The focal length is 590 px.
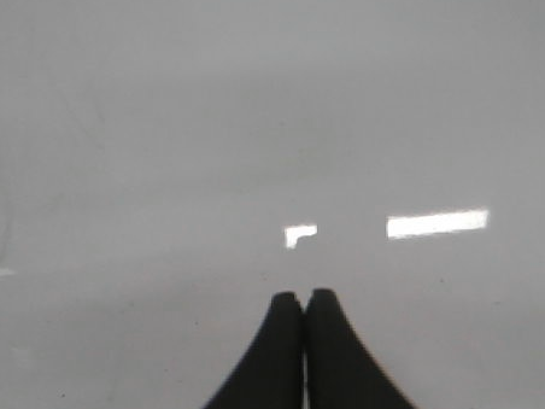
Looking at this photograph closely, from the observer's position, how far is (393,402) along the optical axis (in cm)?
7.6

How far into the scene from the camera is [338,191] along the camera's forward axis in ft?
0.61

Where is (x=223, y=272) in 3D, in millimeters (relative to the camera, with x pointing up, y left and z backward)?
(-21, 16, -191)

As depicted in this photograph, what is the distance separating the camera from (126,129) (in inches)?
7.56

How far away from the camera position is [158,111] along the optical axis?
19.0 cm

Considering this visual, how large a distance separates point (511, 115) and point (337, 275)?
0.240 feet

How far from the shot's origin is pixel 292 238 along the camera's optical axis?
0.19m

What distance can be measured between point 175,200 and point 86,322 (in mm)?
49

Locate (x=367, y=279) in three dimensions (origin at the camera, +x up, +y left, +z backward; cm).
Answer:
(-2.3, -3.0, -18.5)

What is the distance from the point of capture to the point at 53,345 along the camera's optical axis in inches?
7.84

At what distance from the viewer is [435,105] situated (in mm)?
179

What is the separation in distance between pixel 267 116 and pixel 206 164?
0.081 feet

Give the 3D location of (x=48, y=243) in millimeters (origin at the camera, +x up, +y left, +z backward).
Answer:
(-12, 72, -197)

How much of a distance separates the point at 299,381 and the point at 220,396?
1.1 cm

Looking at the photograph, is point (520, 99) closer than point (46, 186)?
Yes

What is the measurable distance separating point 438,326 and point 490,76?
79mm

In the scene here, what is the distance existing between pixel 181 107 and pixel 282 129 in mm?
33

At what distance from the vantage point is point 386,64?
0.18 m

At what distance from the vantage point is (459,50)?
17.7 centimetres
